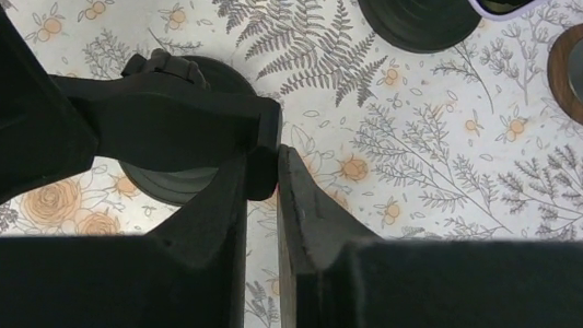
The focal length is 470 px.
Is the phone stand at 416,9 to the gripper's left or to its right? right
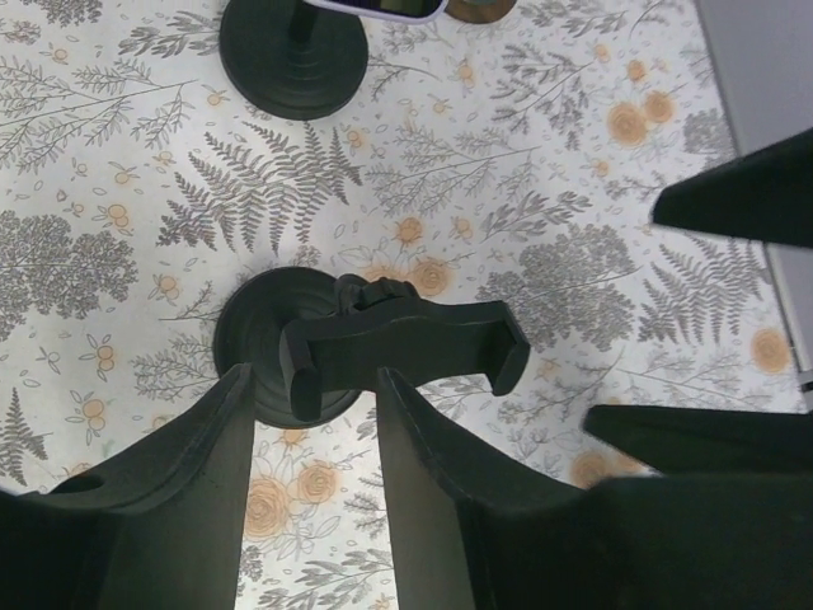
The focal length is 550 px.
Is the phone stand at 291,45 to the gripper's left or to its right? left
